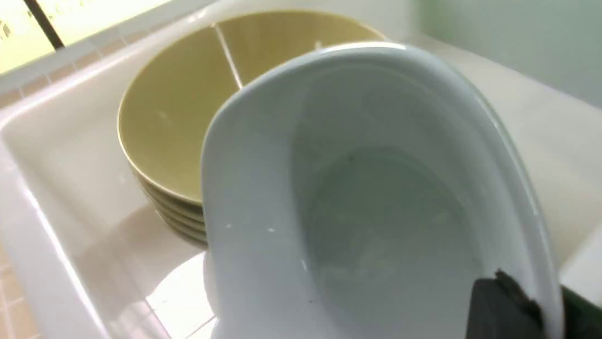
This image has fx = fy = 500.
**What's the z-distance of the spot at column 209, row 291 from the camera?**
440 millimeters.

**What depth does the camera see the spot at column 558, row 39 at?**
483 millimeters.

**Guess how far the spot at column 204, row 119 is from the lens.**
467 millimeters.

